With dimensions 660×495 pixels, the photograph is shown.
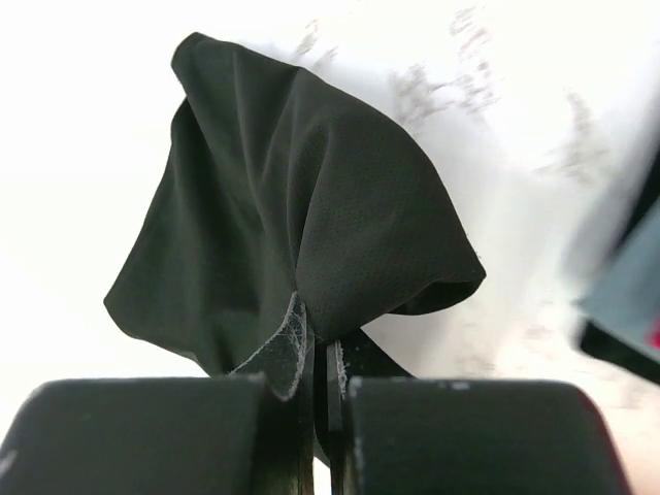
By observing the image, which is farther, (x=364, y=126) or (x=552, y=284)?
(x=552, y=284)

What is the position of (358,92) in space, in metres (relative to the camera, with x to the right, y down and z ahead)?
(0.020, -0.102, 0.264)

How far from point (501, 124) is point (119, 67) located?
0.871 feet

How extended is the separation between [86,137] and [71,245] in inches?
3.23

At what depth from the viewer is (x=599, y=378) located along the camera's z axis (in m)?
0.26

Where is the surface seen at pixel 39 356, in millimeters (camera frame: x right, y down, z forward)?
(-230, 86, 318)

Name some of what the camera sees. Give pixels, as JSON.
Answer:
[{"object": "black t-shirt", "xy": [299, 206]}]

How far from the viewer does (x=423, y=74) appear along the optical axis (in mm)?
257

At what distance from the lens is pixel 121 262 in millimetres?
299

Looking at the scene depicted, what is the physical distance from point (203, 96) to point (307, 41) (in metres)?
0.08

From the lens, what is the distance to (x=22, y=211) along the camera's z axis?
1.009 ft

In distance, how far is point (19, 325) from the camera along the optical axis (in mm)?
318

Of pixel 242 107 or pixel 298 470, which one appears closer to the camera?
pixel 298 470

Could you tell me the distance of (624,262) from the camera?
21.0cm

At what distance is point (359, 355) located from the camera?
89 mm

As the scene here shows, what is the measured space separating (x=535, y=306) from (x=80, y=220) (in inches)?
12.96

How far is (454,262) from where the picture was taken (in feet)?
0.41

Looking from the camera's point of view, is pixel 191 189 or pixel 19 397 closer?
pixel 191 189
